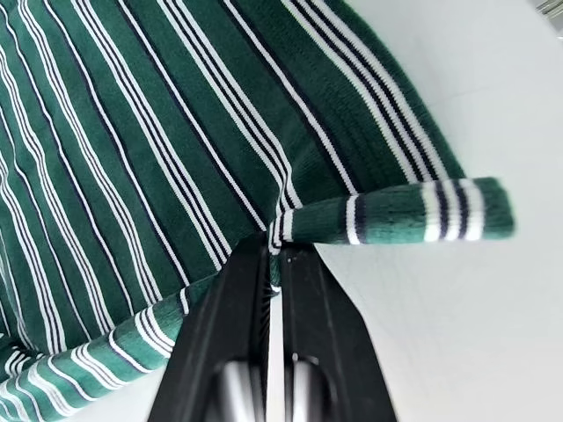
**How much distance separates the camera from the T-shirt at pixel (177,132)?**
I'd say 0.13 metres.

**How much distance separates the camera from the spot at (426,160)?**
I'd say 0.09 metres.

**How much distance separates the camera from the spot at (354,171)?**
I'd say 0.09 metres.

**How much distance separates the camera from the spot at (182,105)?**
I'd say 0.13 metres.

**How much distance separates the camera from the spot at (316,235)?**
I'd say 0.07 metres.

**How much distance separates the camera from the spot at (148,349)?**
I'd say 0.11 metres.

**what's the real distance the spot at (426,160) to the spot at (148,349)**
About 0.13 metres.

